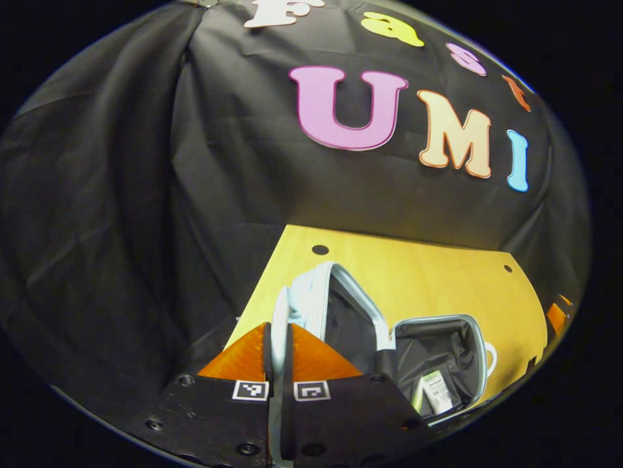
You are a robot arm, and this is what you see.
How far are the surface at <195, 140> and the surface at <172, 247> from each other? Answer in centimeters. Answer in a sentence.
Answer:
The surface at <195, 140> and the surface at <172, 247> are 41.8 centimeters apart.
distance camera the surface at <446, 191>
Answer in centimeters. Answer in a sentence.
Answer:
The range from the camera to the surface at <446, 191> is 58.0 centimeters.
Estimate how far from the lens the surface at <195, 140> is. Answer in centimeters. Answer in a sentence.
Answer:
The surface at <195, 140> appears at a camera distance of 52.7 centimeters.
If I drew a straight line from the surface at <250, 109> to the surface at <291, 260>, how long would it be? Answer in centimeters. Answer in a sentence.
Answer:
The actual distance between the surface at <250, 109> and the surface at <291, 260> is close to 51.9 centimeters.
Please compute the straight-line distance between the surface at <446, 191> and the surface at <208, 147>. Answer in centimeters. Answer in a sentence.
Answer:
The direct distance between the surface at <446, 191> and the surface at <208, 147> works out to 79.6 centimeters.
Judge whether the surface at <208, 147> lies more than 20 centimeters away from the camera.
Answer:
Yep.
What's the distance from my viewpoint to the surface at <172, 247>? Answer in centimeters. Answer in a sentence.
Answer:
The surface at <172, 247> has a depth from the camera of 58.8 centimeters.
